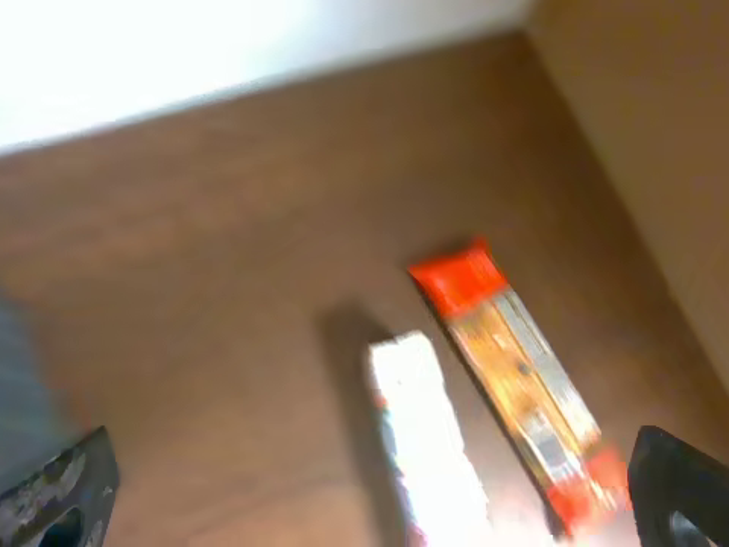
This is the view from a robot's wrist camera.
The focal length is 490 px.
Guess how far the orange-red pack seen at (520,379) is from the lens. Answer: About 476 millimetres
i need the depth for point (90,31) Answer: About 403 millimetres
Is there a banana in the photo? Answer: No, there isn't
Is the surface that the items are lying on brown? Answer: Yes, it is
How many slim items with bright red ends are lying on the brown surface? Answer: One
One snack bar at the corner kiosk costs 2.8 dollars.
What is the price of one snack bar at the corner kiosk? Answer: 2.8 dollars
